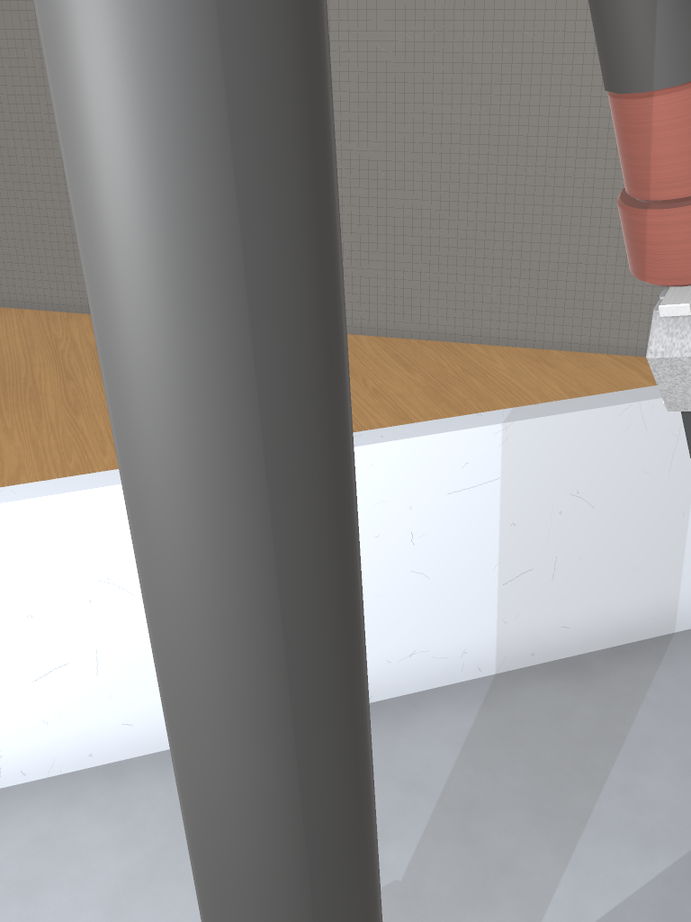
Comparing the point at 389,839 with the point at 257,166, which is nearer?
the point at 257,166

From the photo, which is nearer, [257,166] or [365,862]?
[257,166]

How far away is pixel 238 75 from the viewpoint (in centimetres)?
20.1

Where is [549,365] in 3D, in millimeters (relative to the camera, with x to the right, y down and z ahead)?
(624, -293, 3276)

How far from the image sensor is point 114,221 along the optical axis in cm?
21.5

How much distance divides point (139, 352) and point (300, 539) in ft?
0.19

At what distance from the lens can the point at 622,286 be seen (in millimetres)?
3250

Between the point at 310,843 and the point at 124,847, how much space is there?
0.36m

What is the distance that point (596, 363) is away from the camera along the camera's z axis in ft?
10.77

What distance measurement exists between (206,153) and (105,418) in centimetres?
283.7

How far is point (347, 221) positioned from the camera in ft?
11.15

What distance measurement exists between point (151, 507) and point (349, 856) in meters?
0.13

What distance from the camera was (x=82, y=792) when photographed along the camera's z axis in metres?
0.66

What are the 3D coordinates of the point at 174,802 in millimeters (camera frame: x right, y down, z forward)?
(-104, 207, 649)

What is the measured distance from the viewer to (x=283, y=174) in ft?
0.70

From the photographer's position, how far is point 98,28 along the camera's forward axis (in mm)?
197

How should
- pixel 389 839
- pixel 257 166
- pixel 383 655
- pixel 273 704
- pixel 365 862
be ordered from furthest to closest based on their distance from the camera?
pixel 383 655 → pixel 389 839 → pixel 365 862 → pixel 273 704 → pixel 257 166

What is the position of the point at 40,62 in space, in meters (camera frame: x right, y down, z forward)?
(-0.982, -1.283, 3.447)

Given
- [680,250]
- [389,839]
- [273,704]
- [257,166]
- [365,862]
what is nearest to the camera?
[257,166]

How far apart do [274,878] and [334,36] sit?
3174 millimetres

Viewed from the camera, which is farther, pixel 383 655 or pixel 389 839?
pixel 383 655

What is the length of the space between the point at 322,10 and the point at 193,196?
0.154 ft

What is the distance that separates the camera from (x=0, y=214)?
12.229 ft
